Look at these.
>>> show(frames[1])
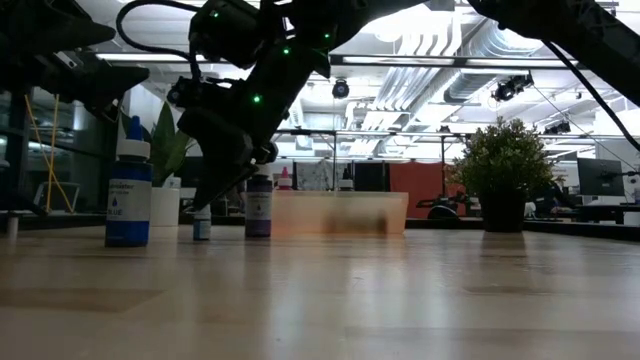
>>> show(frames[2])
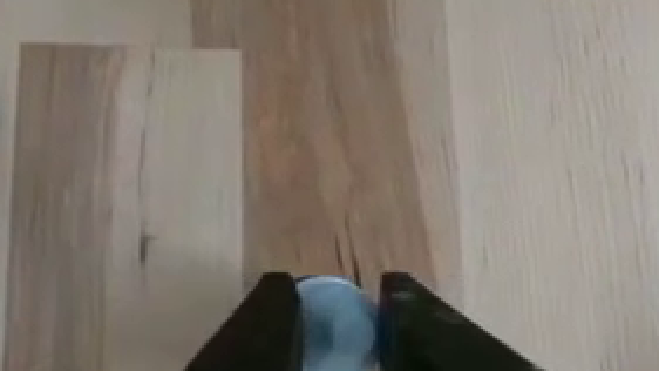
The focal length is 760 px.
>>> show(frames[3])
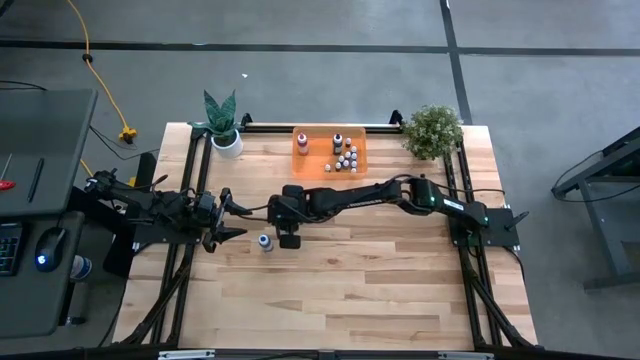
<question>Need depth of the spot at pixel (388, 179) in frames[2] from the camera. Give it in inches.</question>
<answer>5.9 in</answer>
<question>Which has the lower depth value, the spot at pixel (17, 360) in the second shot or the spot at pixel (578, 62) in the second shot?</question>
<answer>The spot at pixel (17, 360) in the second shot</answer>
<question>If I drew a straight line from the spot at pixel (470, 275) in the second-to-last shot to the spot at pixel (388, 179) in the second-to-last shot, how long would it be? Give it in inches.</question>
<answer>1.0 in</answer>
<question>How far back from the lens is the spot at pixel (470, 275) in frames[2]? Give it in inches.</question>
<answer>5.9 in</answer>
